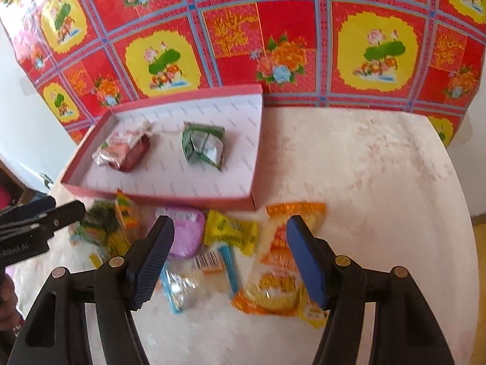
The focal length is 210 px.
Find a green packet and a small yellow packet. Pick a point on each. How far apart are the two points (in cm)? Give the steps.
Green packet: at (203, 145), depth ≈ 22.4 cm
Small yellow packet: at (231, 231), depth ≈ 16.5 cm
Gap in the image plane ≈ 7.8 cm
Depth gap = 22.4 − 16.5 = 5.9 cm
Distance = √(gap in the image plane² + depth gap²) = √(7.8² + 5.9²) = 9.8 cm
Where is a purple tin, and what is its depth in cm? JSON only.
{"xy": [186, 234], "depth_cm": 17.2}
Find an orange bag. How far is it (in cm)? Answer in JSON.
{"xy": [283, 264], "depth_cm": 13.5}
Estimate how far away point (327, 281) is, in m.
0.06
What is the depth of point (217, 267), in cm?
15.1
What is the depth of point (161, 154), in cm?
26.7
